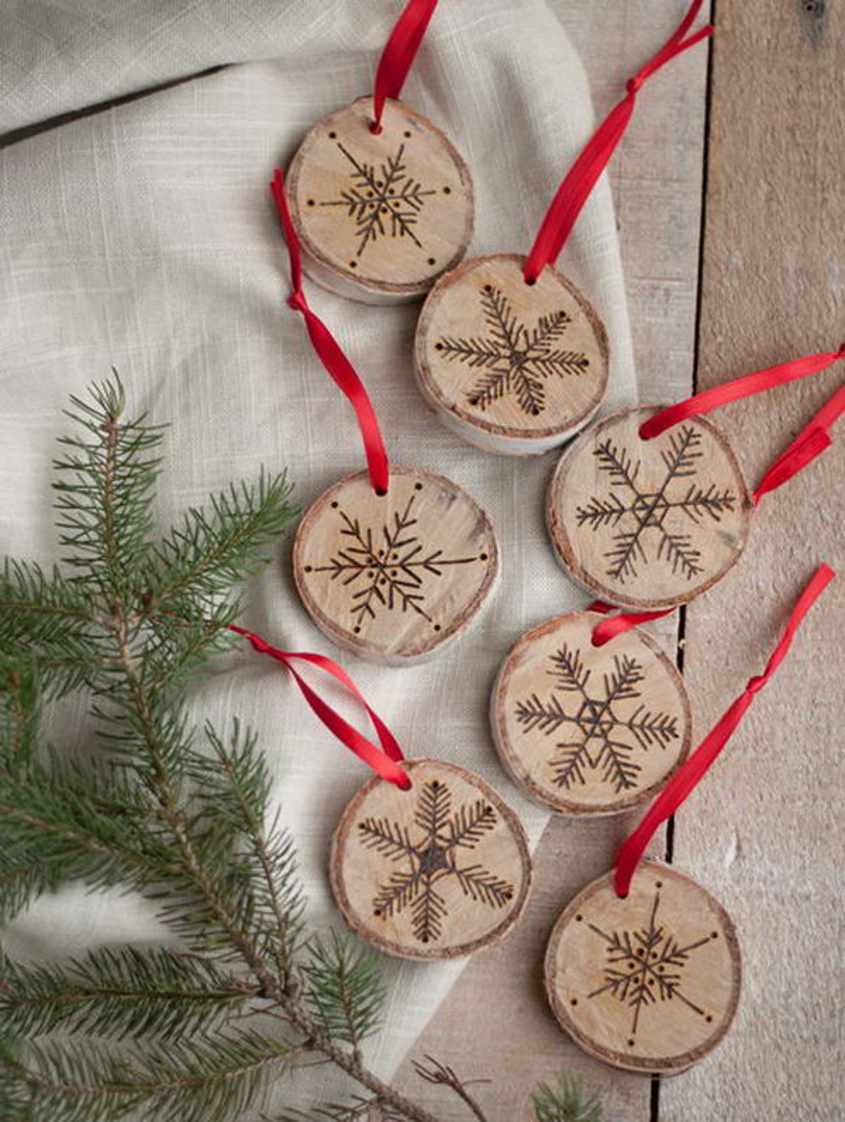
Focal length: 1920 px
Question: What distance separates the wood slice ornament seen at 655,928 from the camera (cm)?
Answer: Somewhere near 60.3 cm.

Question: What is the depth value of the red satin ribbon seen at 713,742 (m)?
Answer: That's 0.607 m.

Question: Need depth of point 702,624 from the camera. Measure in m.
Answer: 0.635 m or so.

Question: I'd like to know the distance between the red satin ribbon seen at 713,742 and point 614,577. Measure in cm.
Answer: Around 6.1 cm.

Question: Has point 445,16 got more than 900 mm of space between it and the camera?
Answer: no

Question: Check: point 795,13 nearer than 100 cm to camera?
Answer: yes

